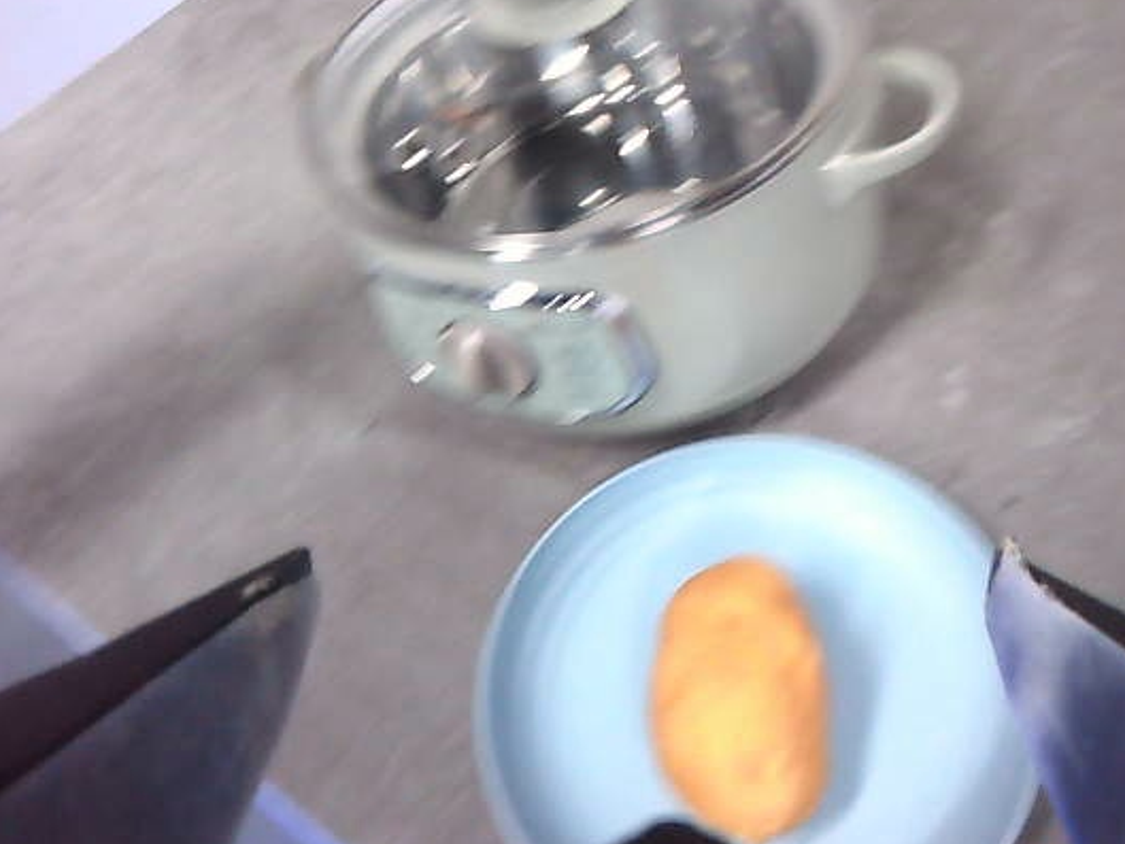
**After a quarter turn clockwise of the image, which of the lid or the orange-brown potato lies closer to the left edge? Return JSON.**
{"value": "the orange-brown potato"}

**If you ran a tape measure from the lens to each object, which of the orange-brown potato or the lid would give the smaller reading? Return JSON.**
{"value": "the orange-brown potato"}

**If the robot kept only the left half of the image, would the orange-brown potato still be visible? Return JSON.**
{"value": "no"}

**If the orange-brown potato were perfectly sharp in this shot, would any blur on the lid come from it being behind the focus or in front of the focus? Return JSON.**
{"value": "behind the focus"}

